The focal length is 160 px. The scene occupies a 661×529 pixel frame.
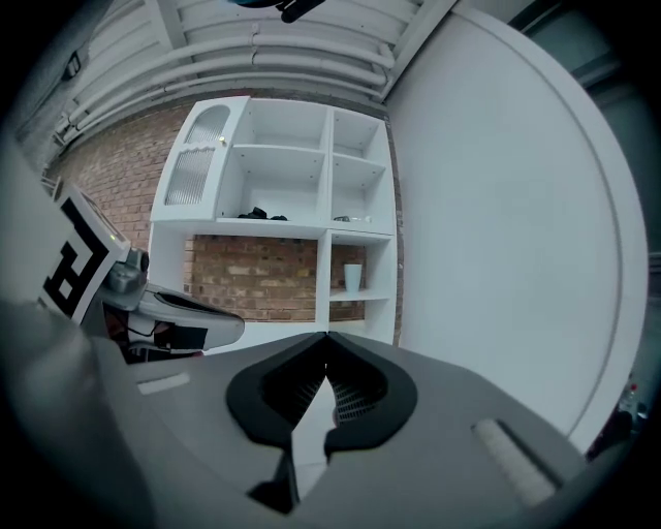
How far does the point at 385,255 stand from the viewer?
65.0 centimetres

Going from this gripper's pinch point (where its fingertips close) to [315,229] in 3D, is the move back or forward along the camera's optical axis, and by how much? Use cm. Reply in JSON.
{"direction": "forward", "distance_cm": 47.6}

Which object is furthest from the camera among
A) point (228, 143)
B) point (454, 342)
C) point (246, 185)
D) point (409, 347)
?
point (409, 347)

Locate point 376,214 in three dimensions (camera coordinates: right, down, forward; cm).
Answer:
(22.5, -22.0, 72.6)

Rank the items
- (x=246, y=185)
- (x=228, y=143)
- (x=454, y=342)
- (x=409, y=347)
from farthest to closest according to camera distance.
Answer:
(x=409, y=347) → (x=246, y=185) → (x=454, y=342) → (x=228, y=143)

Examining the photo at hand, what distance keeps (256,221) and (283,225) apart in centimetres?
9.4

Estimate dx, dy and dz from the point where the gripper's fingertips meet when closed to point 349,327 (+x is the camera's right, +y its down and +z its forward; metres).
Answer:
(0.109, 0.304, 0.675)

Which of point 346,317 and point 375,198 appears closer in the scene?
point 375,198

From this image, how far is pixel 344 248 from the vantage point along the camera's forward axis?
89.3 cm

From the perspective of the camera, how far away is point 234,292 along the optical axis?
740mm

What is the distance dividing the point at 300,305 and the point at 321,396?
0.507 meters

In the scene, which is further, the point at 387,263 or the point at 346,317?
the point at 346,317

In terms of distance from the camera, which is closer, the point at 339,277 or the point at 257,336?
the point at 257,336

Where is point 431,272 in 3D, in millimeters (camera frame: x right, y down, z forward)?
(553, 70, 766)

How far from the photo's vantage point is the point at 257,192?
0.727 metres

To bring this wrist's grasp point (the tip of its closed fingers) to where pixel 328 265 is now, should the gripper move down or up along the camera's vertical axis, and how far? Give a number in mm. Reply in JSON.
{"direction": "up", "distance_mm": 34}

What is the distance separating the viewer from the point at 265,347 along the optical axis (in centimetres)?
7.9

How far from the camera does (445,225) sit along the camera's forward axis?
67.3 centimetres

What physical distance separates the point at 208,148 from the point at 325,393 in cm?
95.1

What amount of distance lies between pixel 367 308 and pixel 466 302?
1.561ft

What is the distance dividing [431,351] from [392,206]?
2.602 ft

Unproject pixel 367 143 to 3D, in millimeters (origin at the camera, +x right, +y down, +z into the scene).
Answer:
(222, -701, 798)

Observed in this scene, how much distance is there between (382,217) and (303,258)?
0.458 meters

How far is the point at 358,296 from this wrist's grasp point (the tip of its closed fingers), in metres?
0.504

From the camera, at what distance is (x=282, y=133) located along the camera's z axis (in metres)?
0.731

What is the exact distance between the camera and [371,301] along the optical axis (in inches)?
29.24

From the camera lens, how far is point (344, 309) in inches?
34.57
